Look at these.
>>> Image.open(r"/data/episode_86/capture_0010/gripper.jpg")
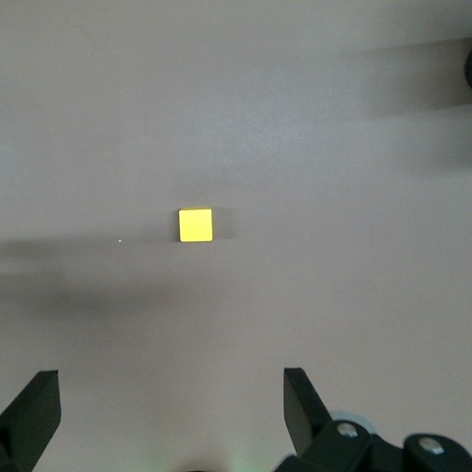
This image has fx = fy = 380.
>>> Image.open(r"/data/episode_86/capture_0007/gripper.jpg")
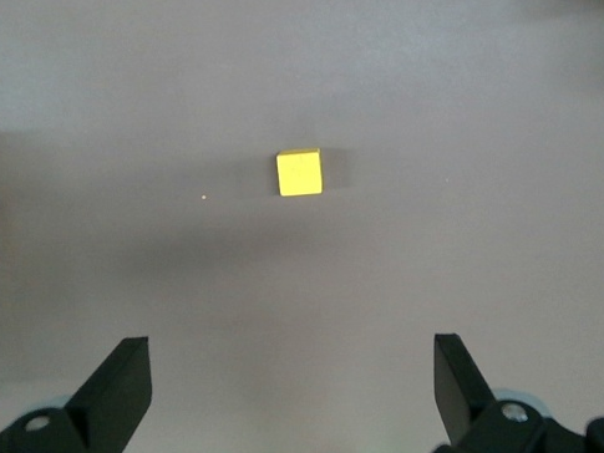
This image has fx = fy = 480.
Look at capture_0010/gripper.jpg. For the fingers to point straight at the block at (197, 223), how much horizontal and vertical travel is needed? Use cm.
1.5 centimeters to the right and 3.2 centimeters up, then it's aligned.
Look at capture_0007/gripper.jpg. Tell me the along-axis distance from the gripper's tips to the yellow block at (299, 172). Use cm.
That'd be 40.3 centimeters.
